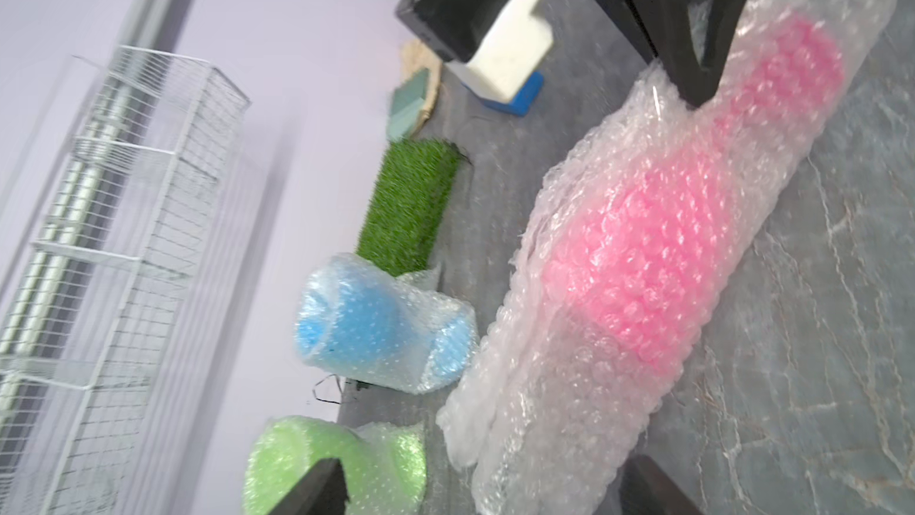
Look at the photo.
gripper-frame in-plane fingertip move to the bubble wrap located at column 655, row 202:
7.7 centimetres right, 3.1 centimetres up
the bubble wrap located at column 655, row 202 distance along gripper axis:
9.8 centimetres
